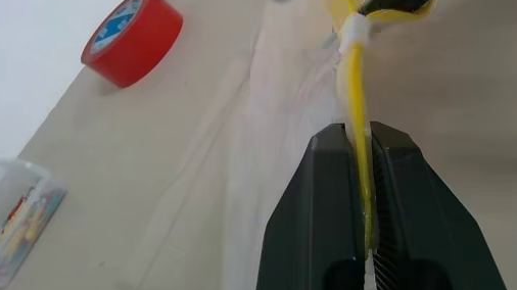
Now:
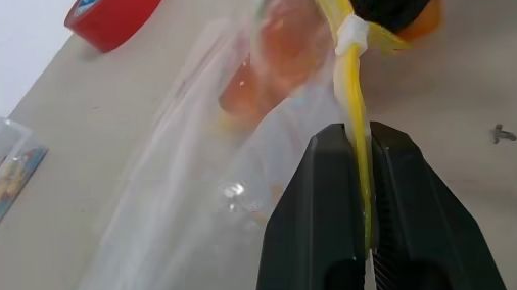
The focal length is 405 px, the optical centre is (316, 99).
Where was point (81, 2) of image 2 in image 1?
[97, 37]
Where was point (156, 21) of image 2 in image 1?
[174, 57]
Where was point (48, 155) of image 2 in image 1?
[66, 198]
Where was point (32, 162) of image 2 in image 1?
[50, 205]
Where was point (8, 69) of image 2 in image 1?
[22, 105]
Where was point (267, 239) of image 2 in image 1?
on the gripper
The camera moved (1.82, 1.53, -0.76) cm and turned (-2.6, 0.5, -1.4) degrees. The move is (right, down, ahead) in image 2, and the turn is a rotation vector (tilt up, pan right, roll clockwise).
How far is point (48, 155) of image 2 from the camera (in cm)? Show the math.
In image 1: (66, 198)
Lens distortion: too large to triangulate
Estimated depth: about 38.2 cm
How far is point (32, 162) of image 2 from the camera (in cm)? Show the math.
In image 1: (50, 205)
Lens distortion: too large to triangulate
Estimated depth: about 36.8 cm
